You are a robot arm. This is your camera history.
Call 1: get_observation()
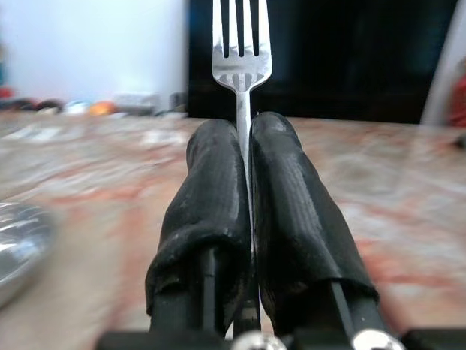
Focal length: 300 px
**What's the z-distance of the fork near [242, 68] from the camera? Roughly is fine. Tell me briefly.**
Depth: 112 mm.

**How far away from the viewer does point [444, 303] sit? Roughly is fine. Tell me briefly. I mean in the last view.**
Estimated at 287 mm.

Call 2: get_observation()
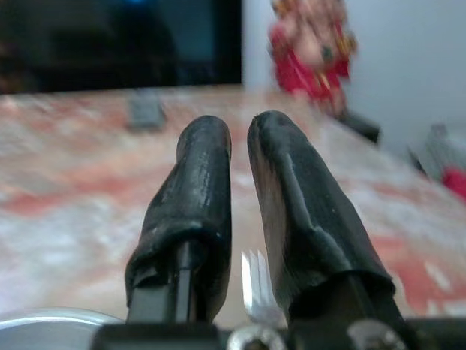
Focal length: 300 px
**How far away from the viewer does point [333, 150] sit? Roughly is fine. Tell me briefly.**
Looks like 461 mm.

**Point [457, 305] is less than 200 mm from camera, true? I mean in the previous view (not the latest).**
No.

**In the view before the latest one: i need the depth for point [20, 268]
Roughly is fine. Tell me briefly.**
Maybe 235 mm.

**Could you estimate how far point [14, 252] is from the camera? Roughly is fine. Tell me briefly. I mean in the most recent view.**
I'd estimate 256 mm.

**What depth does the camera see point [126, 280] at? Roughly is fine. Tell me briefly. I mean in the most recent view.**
71 mm, roughly.

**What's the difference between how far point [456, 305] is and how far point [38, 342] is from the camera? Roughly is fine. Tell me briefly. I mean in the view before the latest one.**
by 59 mm

